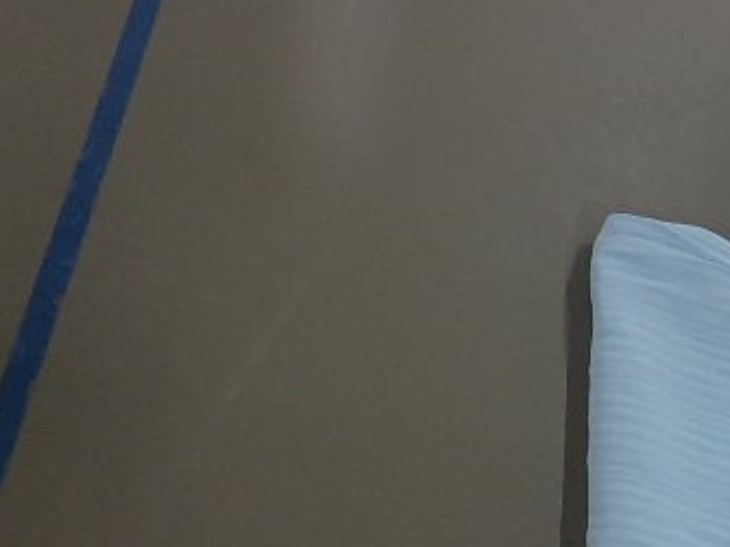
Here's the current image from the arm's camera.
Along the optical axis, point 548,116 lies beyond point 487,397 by 0.063 m.
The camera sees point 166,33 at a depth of 0.411 m.
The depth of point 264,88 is 0.410 m.
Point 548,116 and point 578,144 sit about 0.018 m from each other.
